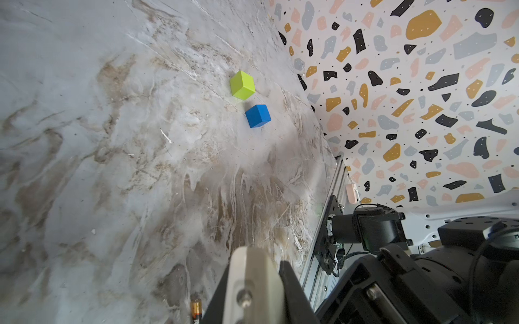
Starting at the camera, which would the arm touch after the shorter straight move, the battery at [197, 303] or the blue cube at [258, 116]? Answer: the battery
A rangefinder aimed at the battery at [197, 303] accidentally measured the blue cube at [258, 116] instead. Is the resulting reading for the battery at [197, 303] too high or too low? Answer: too high
